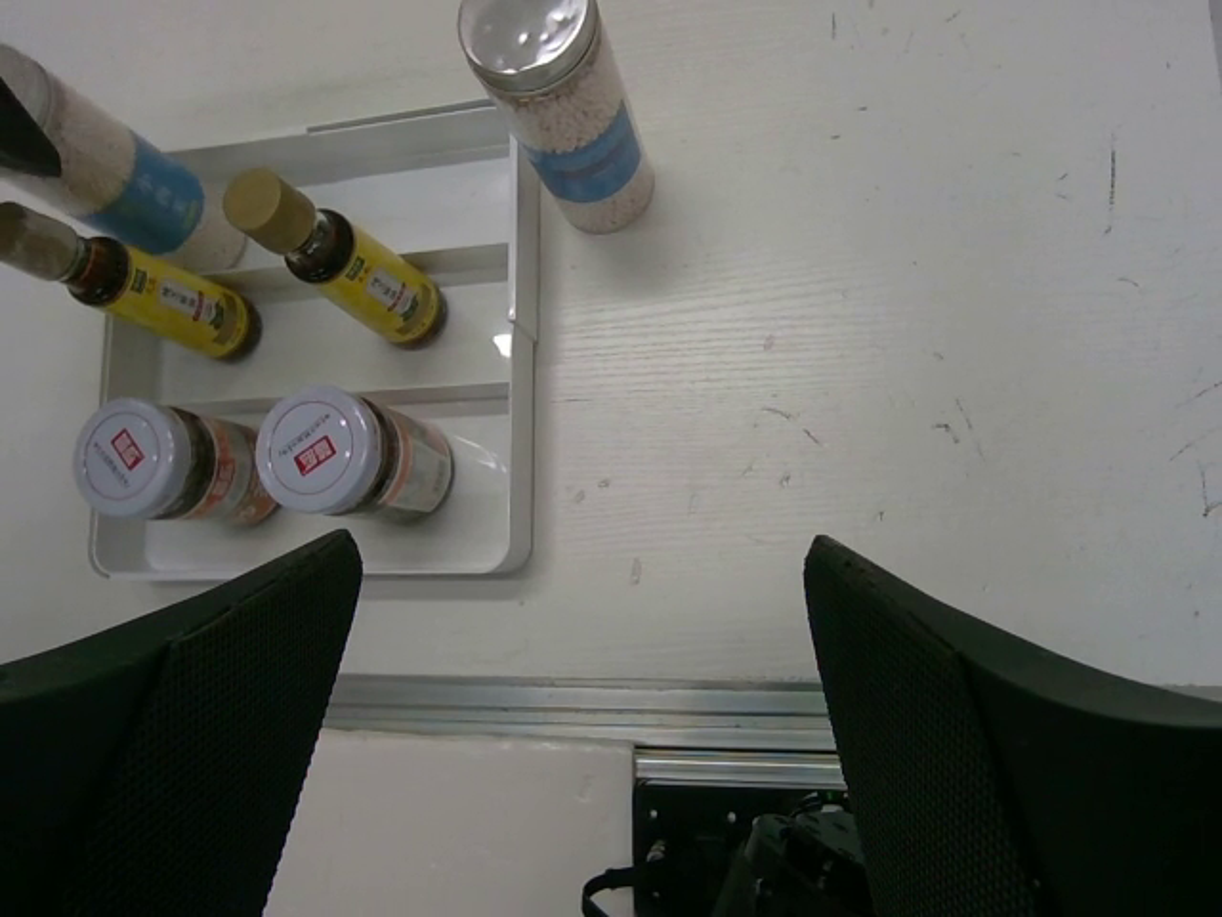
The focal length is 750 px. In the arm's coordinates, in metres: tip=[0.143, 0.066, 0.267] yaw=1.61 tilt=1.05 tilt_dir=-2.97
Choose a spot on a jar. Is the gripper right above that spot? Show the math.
Jar: pixel (337, 453)
Spot straight below the gripper: (710, 572)
Offset right in the image ≈ -0.162 m
Offset up in the image ≈ 0.051 m
Image right, in the arm's axes = (cos(yaw), sin(yaw)) = (cos(1.61), sin(1.61)) = (-0.039, 0.999)
Image up, in the arm's axes = (-sin(yaw), cos(yaw)) = (-0.999, -0.039)
Move = offset right × image right + offset up × image up = -0.162 × (-0.039, 0.999) + 0.051 × (-0.999, -0.039) = (-0.045, -0.164) m
Target = tip + move = (0.143, 0.066) + (-0.045, -0.164) = (0.098, -0.098) m
Distance to move = √((-0.045)² + (-0.164)²) = 0.170 m
Lined up (within 0.02 m)? 0.170 ≥ 0.02, so no
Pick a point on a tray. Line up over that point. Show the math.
Tray: pixel (440, 182)
Spot straight below the gripper: (710, 572)
Offset right in the image ≈ -0.165 m
Offset up in the image ≈ 0.239 m
Image right, in the arm's axes = (cos(yaw), sin(yaw)) = (cos(1.61), sin(1.61)) = (-0.039, 0.999)
Image up, in the arm's axes = (-sin(yaw), cos(yaw)) = (-0.999, -0.039)
Move = offset right × image right + offset up × image up = -0.165 × (-0.039, 0.999) + 0.239 × (-0.999, -0.039) = (-0.232, -0.174) m
Target = tip + move = (0.143, 0.066) + (-0.232, -0.174) = (-0.089, -0.108) m
Distance to move = √((-0.232)² + (-0.174)²) = 0.290 m
Lined up before moving (within 0.02 m)? 0.290 ≥ 0.02, so no
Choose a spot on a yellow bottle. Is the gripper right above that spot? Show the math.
Yellow bottle: pixel (392, 297)
Spot straight below the gripper: (710, 572)
Offset right in the image ≈ -0.159 m
Offset up in the image ≈ 0.141 m
Image right, in the arm's axes = (cos(yaw), sin(yaw)) = (cos(1.61), sin(1.61)) = (-0.039, 0.999)
Image up, in the arm's axes = (-sin(yaw), cos(yaw)) = (-0.999, -0.039)
Move = offset right × image right + offset up × image up = -0.159 × (-0.039, 0.999) + 0.141 × (-0.999, -0.039) = (-0.135, -0.164) m
Target = tip + move = (0.143, 0.066) + (-0.135, -0.164) = (0.008, -0.098) m
Distance to move = √((-0.135)² + (-0.164)²) = 0.212 m
Lined up (within 0.02 m)? 0.212 ≥ 0.02, so no
